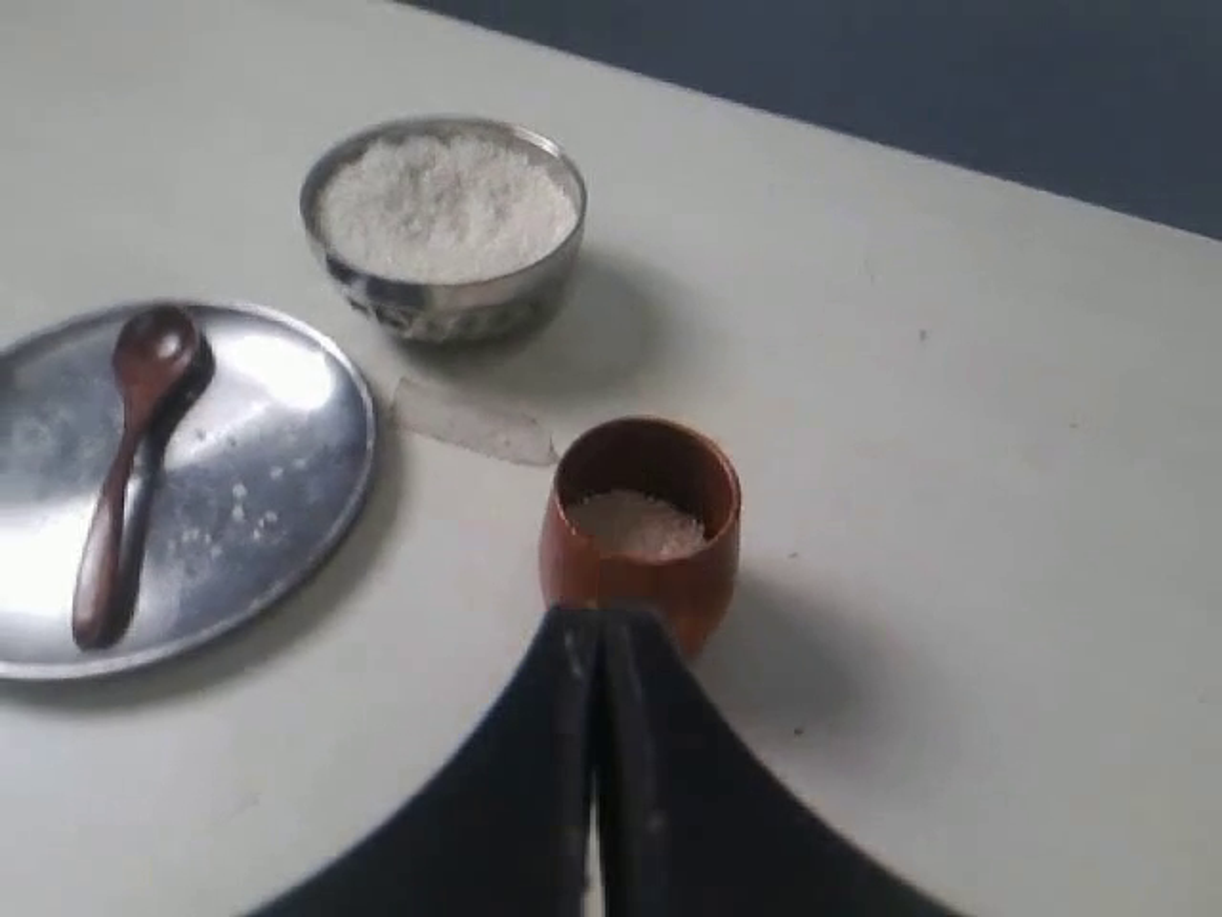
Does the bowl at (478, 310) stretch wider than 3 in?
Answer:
yes
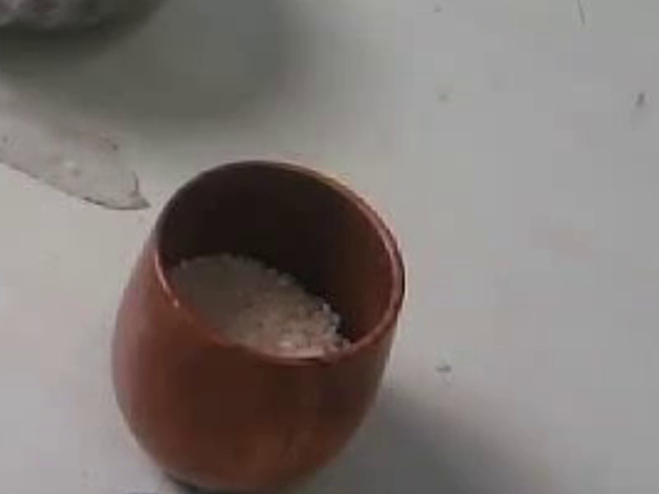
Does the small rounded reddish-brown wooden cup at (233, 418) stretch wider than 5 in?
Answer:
no
